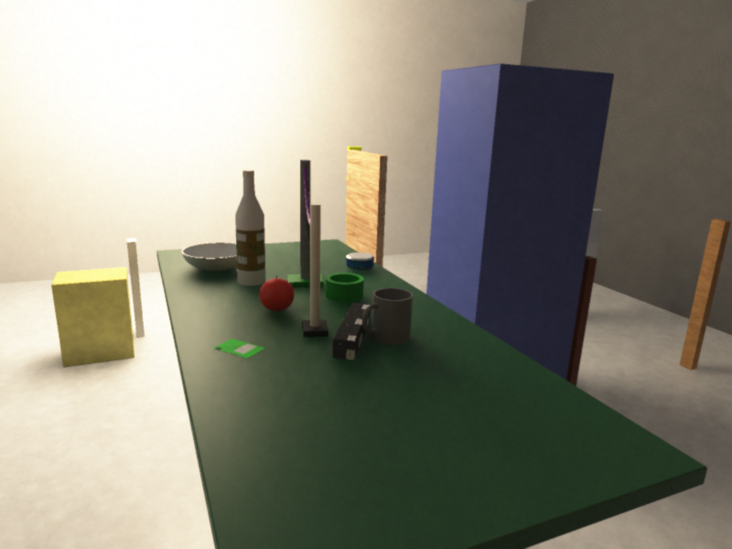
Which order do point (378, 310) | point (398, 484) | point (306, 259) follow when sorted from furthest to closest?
point (306, 259) > point (378, 310) > point (398, 484)

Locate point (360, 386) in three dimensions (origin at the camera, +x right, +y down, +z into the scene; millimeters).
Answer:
(-9, 192, 898)

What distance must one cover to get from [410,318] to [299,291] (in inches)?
15.68

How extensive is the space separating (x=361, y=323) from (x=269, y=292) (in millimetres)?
251

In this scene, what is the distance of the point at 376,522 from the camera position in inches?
23.48

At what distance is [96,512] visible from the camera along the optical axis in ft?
6.01

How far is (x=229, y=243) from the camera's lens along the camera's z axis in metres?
1.63

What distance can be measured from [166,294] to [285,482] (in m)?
0.81

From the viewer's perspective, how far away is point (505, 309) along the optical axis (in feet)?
7.63

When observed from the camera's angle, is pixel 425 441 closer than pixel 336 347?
Yes

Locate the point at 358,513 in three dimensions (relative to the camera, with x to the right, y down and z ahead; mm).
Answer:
(-9, 278, 609)

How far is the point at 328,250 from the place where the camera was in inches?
71.11

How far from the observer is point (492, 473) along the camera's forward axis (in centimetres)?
68.7

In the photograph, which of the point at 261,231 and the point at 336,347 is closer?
the point at 336,347

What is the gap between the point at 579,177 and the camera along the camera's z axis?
2.29 m

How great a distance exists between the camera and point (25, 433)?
2.26 m

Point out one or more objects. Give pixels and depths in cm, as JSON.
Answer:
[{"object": "mug", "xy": [390, 316], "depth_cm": 105.3}, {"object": "card", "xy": [239, 348], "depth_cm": 102.7}, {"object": "bottle", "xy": [250, 235], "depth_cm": 136.7}]

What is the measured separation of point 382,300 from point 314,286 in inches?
5.76
